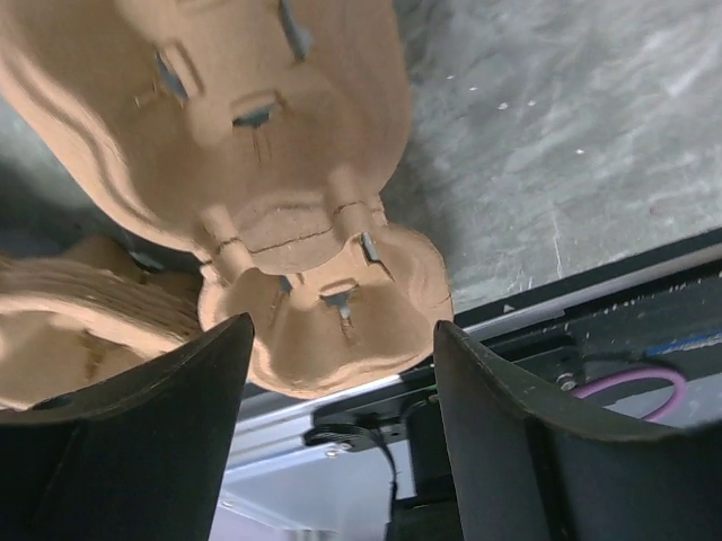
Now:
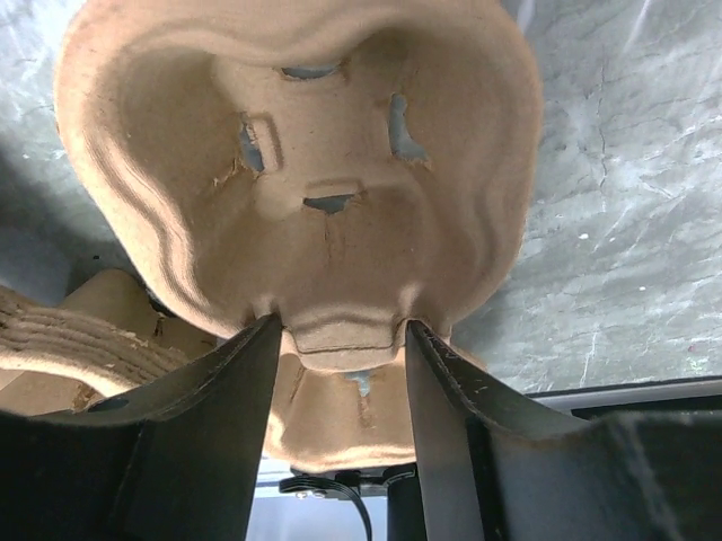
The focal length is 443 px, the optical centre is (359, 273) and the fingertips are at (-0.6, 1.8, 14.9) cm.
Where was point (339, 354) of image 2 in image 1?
[286, 247]
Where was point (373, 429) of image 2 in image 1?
[359, 346]
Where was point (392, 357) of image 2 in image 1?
[338, 245]
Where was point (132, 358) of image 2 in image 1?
[111, 292]
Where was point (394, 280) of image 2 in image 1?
[321, 167]
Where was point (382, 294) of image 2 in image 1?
[311, 180]
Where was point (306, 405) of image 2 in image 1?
[294, 338]
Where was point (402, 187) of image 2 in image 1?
[316, 89]
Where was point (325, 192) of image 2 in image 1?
[248, 107]
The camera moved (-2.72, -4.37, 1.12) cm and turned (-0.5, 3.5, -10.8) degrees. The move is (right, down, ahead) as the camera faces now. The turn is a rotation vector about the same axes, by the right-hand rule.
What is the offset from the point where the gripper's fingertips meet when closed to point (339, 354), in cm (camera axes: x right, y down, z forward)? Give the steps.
In image 1: (286, 247)
Lens distortion: small
Without the rotation = (286, 247) rotated by (0.5, -3.5, 10.8) degrees = (265, 227)
Parallax in y = 227 - 354 = -127 px
Pixels from centre = 227 - 273 = -46 px
Depth = (focal length · move down - pixels from centre · move ahead) / parallax = (443 · (-4.37) - (-46) · 1.12) / (-127) = (-1935.91 - (-51.52)) / (-127) = -1884.39 / (-127) = 14.8 cm
Right of the camera = (x - centre x) · depth / focal length = (339 - 359) · 14.8 / 443 = -0.7 cm
Down from the camera = (y - centre y) · depth / focal length = (354 - 273) · 14.8 / 443 = 2.7 cm
Offset = (right, down, depth) - fingertips = (-0.7, 2.7, 14.8) - (-0.6, 1.8, 14.9) = (-0.1, 0.9, -0.1) cm
Between the fingers? yes
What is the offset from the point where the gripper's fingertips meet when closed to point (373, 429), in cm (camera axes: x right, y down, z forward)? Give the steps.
In image 1: (359, 346)
Lens distortion: small
Without the rotation = (359, 346) rotated by (0.5, -3.5, 10.8) degrees = (319, 338)
Parallax in y = 338 - 429 = -91 px
Pixels from centre = 338 - 273 = 65 px
Depth = (focal length · move down - pixels from centre · move ahead) / parallax = (443 · (-4.37) - 65 · 1.12) / (-91) = (-1935.91 - 72.8) / (-91) = -2008.71 / (-91) = 22.1 cm
Right of the camera = (x - centre x) · depth / focal length = (373 - 359) · 22.1 / 443 = 0.7 cm
Down from the camera = (y - centre y) · depth / focal length = (429 - 273) · 22.1 / 443 = 7.8 cm
Offset = (right, down, depth) - fingertips = (0.7, 7.8, 22.1) - (-0.6, 1.8, 14.9) = (1.3, 6.0, 7.2) cm
Between the fingers? no
